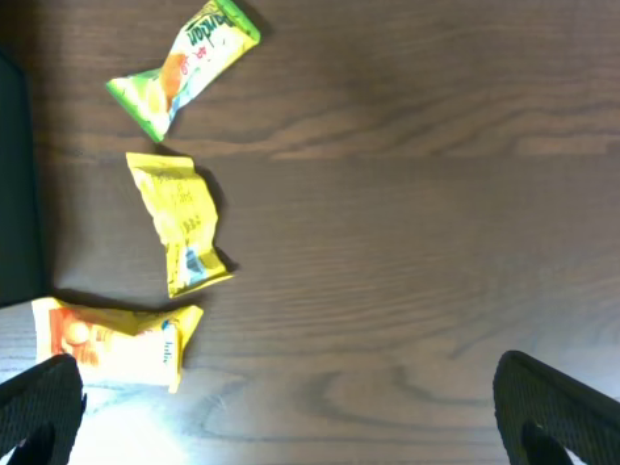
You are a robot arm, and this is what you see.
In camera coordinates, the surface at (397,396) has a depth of 36.9 centimetres.
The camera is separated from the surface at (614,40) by 43.1 centimetres.
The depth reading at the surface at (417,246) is 38.0 centimetres.
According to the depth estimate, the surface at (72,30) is 32.9 centimetres from the camera.
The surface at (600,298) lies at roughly 41.4 centimetres from the camera.
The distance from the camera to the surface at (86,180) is 32.6 centimetres.
